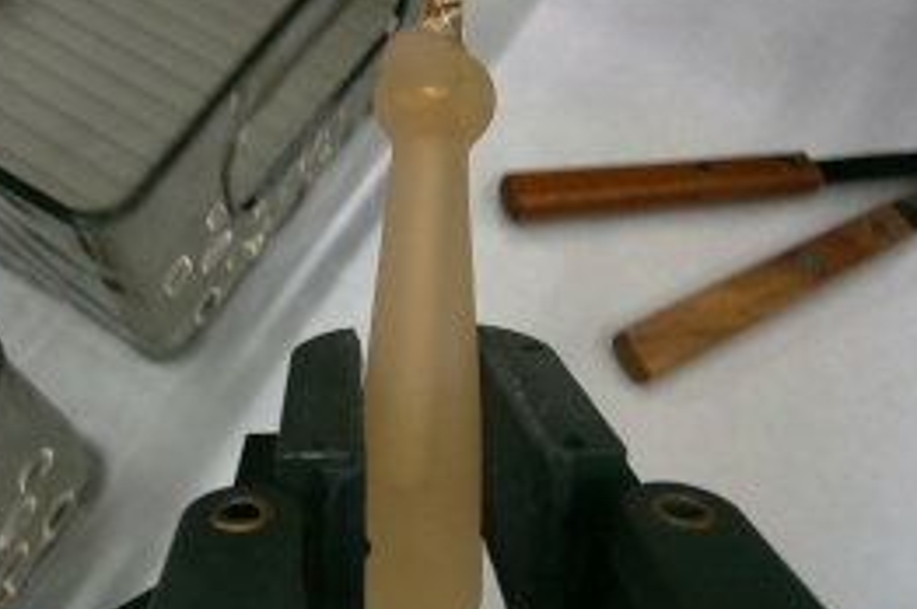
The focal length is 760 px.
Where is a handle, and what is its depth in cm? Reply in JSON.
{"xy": [540, 194], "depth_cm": 22.3}
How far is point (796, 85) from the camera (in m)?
0.26
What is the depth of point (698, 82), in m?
0.26
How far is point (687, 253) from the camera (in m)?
0.23
